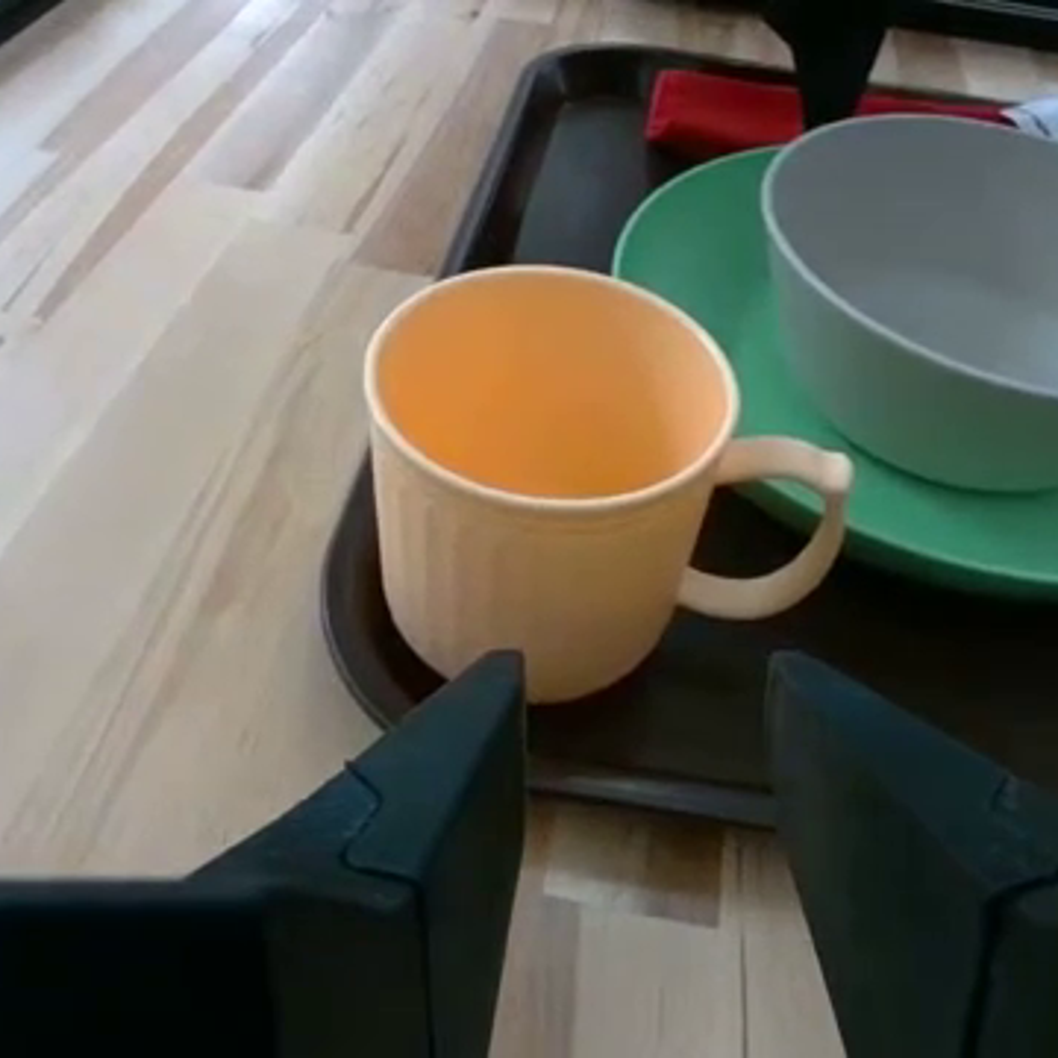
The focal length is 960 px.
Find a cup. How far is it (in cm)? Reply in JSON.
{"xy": [551, 386], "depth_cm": 26.4}
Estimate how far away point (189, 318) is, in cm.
36.7
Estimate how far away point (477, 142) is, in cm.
48.2
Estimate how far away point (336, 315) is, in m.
0.377
